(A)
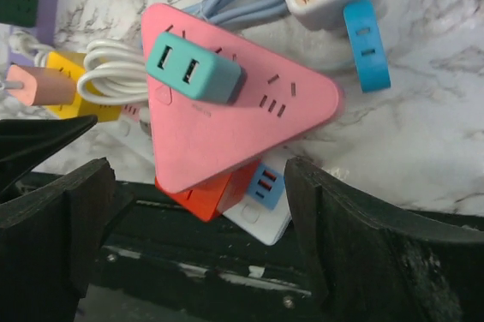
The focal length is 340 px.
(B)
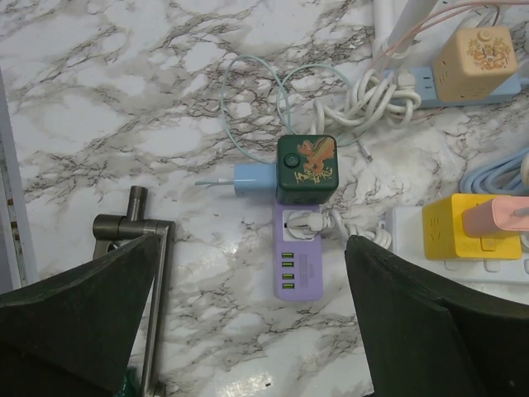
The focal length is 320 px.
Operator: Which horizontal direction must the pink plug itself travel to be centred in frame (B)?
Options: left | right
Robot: left
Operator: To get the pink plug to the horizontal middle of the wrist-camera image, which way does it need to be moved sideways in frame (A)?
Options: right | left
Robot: right
